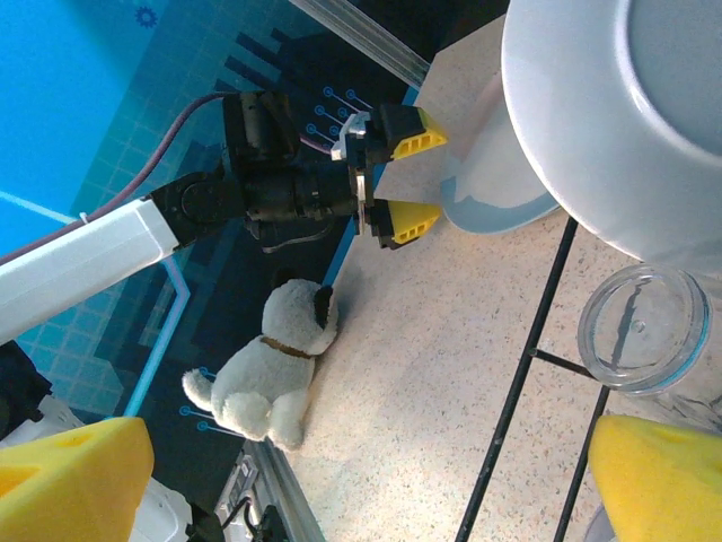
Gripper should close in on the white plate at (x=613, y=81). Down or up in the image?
up
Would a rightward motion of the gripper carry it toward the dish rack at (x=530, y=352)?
Yes.
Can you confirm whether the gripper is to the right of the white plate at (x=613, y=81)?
No.
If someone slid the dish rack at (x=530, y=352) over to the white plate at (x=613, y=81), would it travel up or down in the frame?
up
